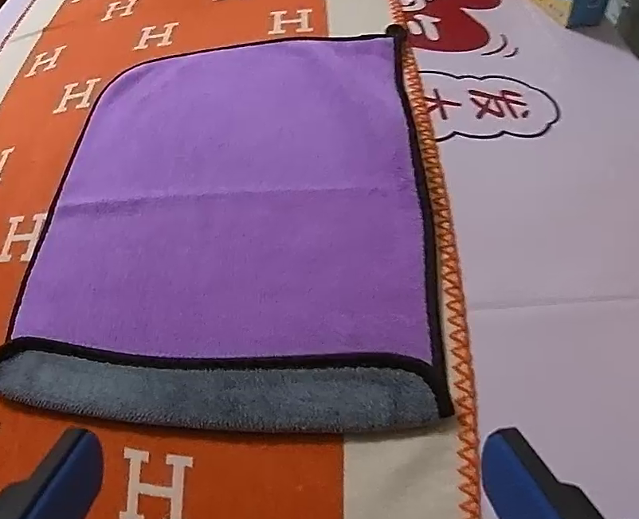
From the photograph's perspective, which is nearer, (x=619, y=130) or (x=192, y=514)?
(x=192, y=514)

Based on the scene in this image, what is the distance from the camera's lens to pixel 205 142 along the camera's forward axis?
0.37 meters

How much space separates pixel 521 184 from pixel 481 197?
3.6cm

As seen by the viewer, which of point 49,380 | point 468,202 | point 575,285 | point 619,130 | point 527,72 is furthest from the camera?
point 527,72

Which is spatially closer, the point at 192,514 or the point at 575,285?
the point at 192,514

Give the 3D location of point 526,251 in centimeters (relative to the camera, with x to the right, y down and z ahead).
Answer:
(13.9, -0.7, 30.7)

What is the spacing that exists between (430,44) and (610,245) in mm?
250

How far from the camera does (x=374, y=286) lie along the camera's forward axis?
29.6 cm

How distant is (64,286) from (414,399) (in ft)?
0.82

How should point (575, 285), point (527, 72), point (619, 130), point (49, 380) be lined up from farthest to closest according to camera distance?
point (527, 72) → point (619, 130) → point (575, 285) → point (49, 380)

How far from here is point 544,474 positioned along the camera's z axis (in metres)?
0.09

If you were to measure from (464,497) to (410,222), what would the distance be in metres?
0.17

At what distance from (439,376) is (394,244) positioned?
3.73 inches

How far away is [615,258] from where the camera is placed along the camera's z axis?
0.30 m

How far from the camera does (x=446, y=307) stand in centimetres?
29.0

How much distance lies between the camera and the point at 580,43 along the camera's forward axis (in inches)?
16.86

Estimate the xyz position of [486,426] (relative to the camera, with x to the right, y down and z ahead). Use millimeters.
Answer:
(95, 92, 252)

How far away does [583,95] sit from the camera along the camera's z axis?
15.18 inches

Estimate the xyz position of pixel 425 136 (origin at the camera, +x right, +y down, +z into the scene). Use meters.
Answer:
(0.082, -0.095, 0.363)

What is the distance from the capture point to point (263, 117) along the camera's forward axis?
37.8 cm

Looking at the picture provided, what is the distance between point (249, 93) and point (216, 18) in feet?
0.52

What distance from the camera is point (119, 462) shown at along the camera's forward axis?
0.26 metres
